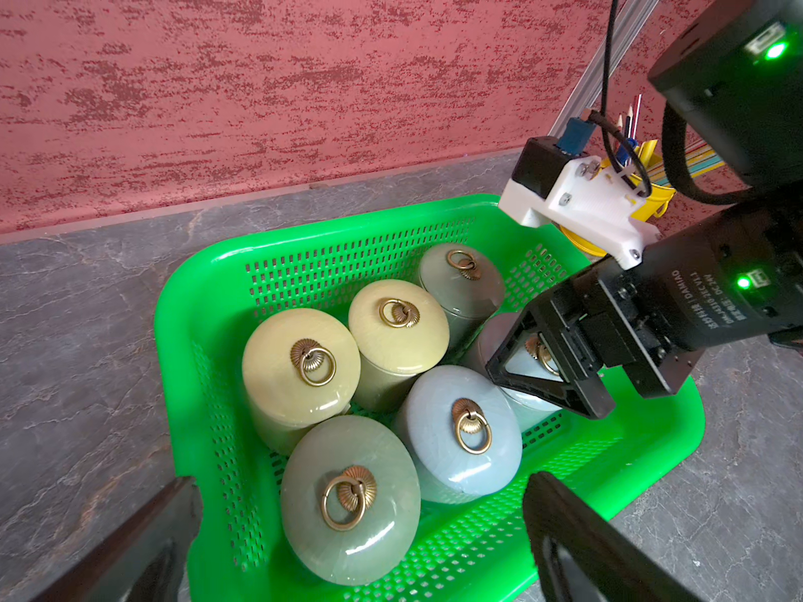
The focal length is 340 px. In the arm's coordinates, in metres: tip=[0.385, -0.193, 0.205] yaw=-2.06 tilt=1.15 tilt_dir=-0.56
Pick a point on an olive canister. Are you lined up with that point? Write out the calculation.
Olive canister: at (300, 360)
Going straight down, the gripper lands at: (326, 535)
Offset right in the image ≈ -0.025 m
Offset up in the image ≈ 0.087 m
Image right, in the arm's axes = (cos(yaw), sin(yaw)) = (cos(-2.06), sin(-2.06)) = (-0.470, -0.883)
Image up, in the arm's axes = (-sin(yaw), cos(yaw)) = (0.883, -0.470)
Move = offset right * image right + offset up * image up = -0.025 * (-0.470, -0.883) + 0.087 * (0.883, -0.470) = (0.089, -0.019) m
New position = tip + move = (0.385, -0.193) + (0.089, -0.019) = (0.474, -0.212) m
Distance to move = sqrt(0.089^2 + (-0.019)^2) = 0.091 m
Lined up (within 0.02 m)? 0.091 >= 0.02, so no
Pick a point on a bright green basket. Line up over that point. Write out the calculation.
Bright green basket: at (306, 266)
Going straight down, the gripper lands at: (326, 535)
Offset right in the image ≈ -0.030 m
Offset up in the image ≈ 0.192 m
Image right, in the arm's axes = (cos(yaw), sin(yaw)) = (cos(-2.06), sin(-2.06)) = (-0.470, -0.883)
Image up, in the arm's axes = (-sin(yaw), cos(yaw)) = (0.883, -0.470)
Move = offset right * image right + offset up * image up = -0.030 * (-0.470, -0.883) + 0.192 * (0.883, -0.470) = (0.184, -0.064) m
New position = tip + move = (0.385, -0.193) + (0.184, -0.064) = (0.569, -0.257) m
Distance to move = sqrt(0.184^2 + (-0.064)^2) = 0.195 m
Already lined up (within 0.02 m)? 0.195 >= 0.02, so no
